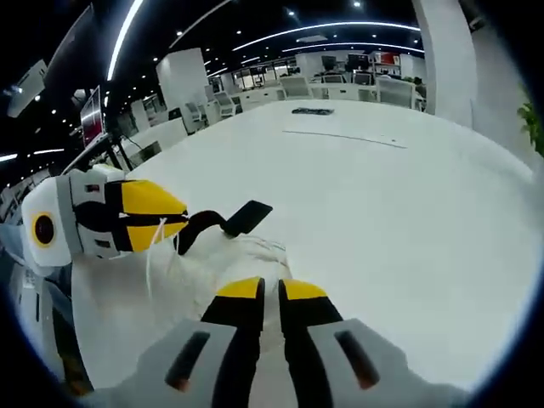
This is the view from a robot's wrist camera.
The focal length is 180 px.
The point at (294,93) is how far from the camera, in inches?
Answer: Roughly 90.0 in from the viewpoint.
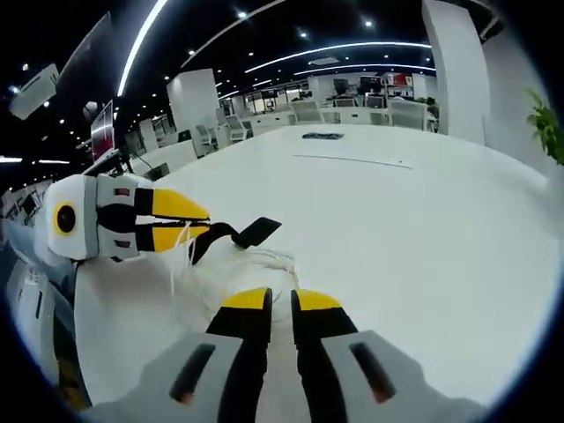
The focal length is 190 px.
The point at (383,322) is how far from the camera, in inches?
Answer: Roughly 4.1 in from the viewpoint.
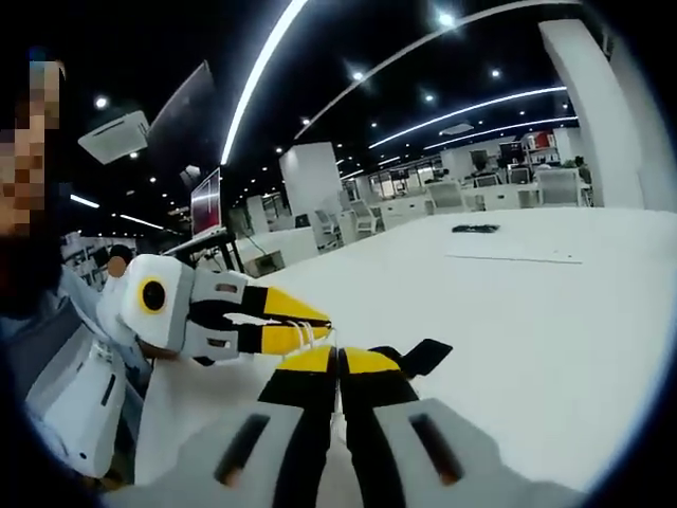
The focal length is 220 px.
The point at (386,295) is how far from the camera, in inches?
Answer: Roughly 13.6 in from the viewpoint.
